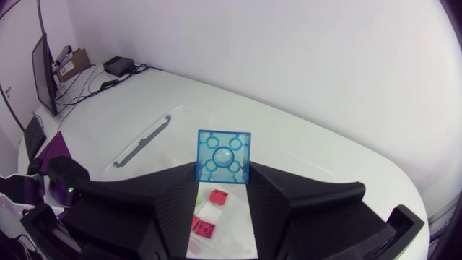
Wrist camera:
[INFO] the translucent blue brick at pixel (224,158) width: 31 mm.
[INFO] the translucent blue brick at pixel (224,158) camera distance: 95 mm.
